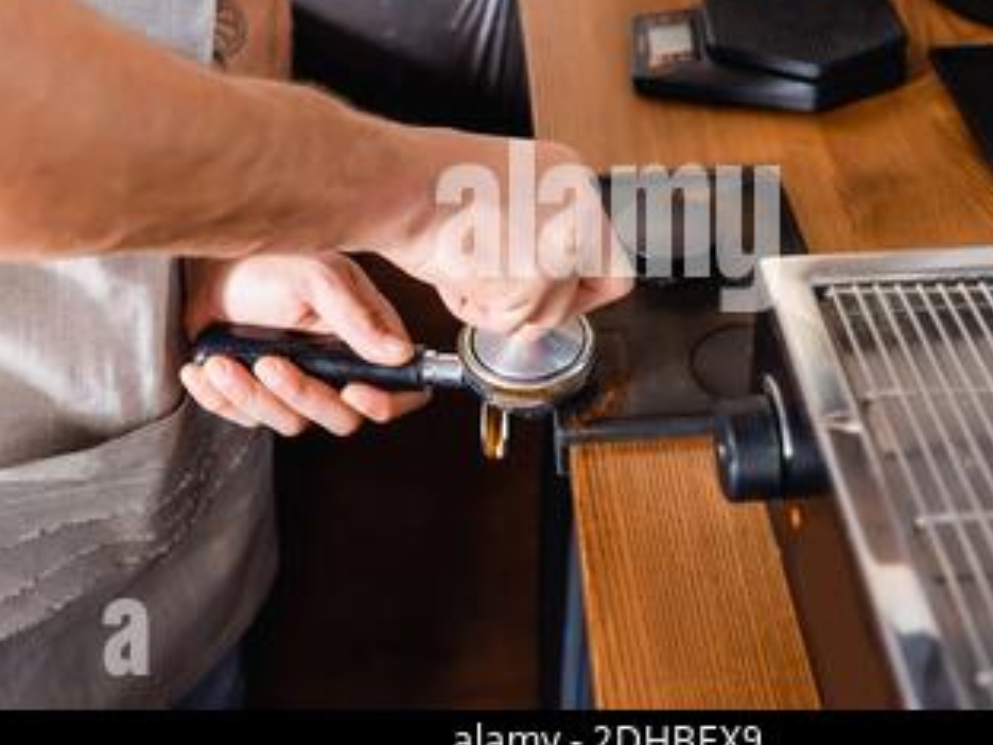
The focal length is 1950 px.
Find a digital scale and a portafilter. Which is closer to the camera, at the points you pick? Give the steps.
Digital scale: pixel (774, 46), depth ≈ 125.4 cm
Portafilter: pixel (463, 370), depth ≈ 103.5 cm
Depths: 103.5 < 125.4
Closer: portafilter
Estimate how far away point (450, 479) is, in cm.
166.2
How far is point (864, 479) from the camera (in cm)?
85.2
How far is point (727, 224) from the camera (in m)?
1.126
